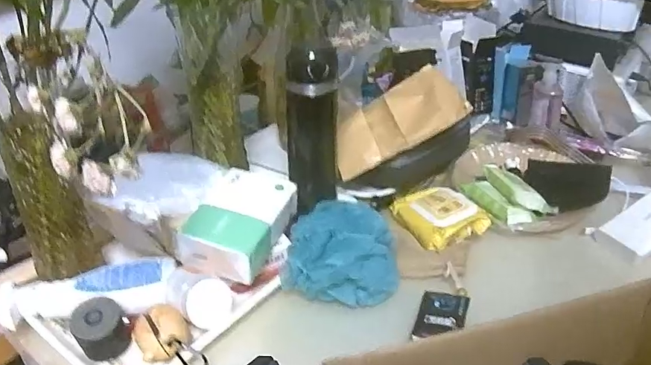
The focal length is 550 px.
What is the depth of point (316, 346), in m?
0.55
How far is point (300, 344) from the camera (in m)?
0.55
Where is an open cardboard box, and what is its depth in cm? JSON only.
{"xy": [563, 334], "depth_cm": 36.8}
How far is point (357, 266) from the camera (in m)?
0.57
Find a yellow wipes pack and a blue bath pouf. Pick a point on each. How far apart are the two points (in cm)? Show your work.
Yellow wipes pack: pixel (440, 211), depth ~ 69.5 cm
Blue bath pouf: pixel (341, 252), depth ~ 56.1 cm
Gap across the image ~ 12.1 cm
Depth gap = 69.5 - 56.1 = 13.4 cm
Distance = sqrt(gap across the image**2 + depth gap**2) = sqrt(12.1**2 + 13.4**2) = 18.1 cm
